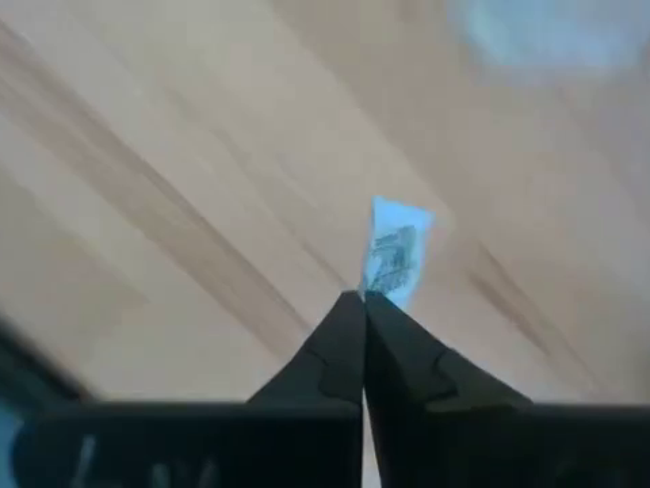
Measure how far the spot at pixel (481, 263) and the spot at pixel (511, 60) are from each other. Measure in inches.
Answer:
~4.4 in.
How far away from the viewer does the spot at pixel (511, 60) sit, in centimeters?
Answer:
~24.0 cm.
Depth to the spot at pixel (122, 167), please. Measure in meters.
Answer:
~0.203 m.
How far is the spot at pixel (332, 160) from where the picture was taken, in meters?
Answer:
~0.224 m.
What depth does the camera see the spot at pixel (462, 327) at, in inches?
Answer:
~9.7 in.
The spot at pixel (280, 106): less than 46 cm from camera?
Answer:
Yes.
